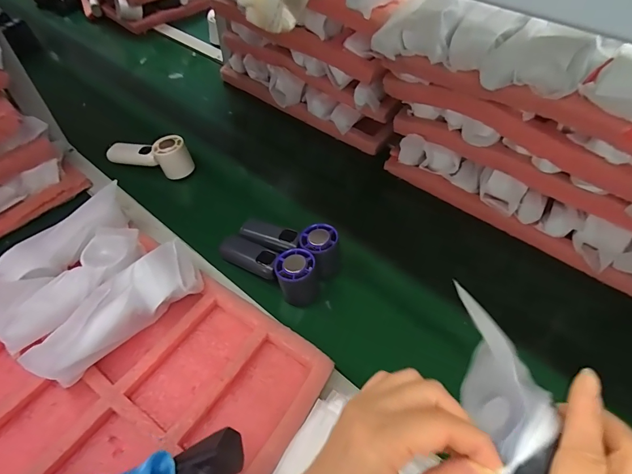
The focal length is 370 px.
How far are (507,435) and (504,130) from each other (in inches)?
16.93

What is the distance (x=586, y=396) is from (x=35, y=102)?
2.750ft

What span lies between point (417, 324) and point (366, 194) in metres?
0.328

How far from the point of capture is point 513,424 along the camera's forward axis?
0.205m

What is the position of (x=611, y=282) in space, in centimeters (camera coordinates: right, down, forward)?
(40.9, 6.2, 51.4)

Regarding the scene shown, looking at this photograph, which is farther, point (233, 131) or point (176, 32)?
point (176, 32)

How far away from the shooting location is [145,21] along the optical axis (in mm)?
1101

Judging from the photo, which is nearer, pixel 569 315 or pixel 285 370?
pixel 285 370

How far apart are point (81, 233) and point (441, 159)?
1.815 feet

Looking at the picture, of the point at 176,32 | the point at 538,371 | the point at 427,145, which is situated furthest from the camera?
the point at 176,32

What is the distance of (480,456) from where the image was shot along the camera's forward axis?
19.3cm

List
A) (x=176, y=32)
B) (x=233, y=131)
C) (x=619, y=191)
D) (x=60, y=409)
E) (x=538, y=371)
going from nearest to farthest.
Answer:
1. (x=60, y=409)
2. (x=619, y=191)
3. (x=538, y=371)
4. (x=233, y=131)
5. (x=176, y=32)

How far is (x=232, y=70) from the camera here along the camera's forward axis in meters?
0.862

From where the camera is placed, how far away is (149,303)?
0.430 metres

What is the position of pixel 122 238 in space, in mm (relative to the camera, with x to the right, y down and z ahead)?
(-251, 3, 482)

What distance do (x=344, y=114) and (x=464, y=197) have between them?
266 mm

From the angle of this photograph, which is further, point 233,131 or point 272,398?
point 233,131

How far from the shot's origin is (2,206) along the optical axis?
0.588m

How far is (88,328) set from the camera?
0.397 m

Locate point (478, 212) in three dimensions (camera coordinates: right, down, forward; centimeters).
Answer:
(26.3, -4.0, 60.1)

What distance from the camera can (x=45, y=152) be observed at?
2.043ft

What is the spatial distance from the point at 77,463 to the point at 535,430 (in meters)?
0.409

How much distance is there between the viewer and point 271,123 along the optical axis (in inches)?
32.12
